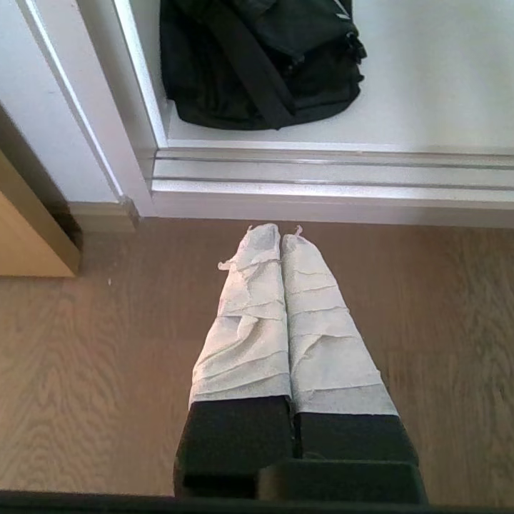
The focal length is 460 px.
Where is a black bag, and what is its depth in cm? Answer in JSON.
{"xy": [258, 56], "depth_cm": 70.7}
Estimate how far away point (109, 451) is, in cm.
67.2
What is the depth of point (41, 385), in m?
0.716
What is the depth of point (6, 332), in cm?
75.3
